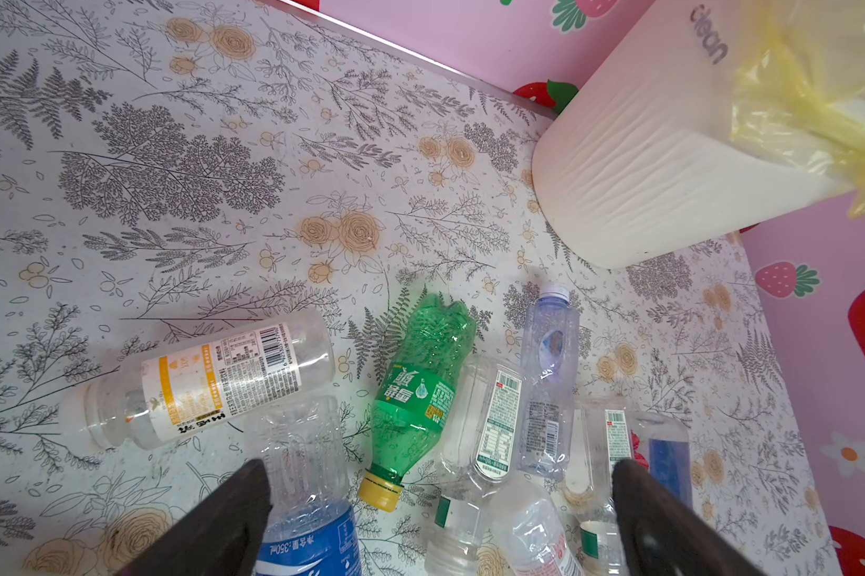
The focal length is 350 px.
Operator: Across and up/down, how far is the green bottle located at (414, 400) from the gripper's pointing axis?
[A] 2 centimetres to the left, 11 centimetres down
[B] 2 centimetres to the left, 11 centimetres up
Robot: A
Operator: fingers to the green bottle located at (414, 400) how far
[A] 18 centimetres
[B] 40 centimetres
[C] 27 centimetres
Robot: A
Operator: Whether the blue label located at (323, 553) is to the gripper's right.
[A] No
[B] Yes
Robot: A
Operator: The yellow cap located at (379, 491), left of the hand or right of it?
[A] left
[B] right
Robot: A
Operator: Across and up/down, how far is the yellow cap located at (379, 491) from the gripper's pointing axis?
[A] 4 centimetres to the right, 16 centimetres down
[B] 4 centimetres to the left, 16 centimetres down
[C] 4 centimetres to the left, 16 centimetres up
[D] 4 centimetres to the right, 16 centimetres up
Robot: B
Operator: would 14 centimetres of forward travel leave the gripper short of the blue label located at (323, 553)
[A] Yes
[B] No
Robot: B
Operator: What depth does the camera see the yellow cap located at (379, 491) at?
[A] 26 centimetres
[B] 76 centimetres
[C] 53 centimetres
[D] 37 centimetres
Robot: A
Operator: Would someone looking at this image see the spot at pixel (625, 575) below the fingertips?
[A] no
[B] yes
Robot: B
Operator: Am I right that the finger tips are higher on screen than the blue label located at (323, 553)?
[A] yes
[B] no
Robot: A
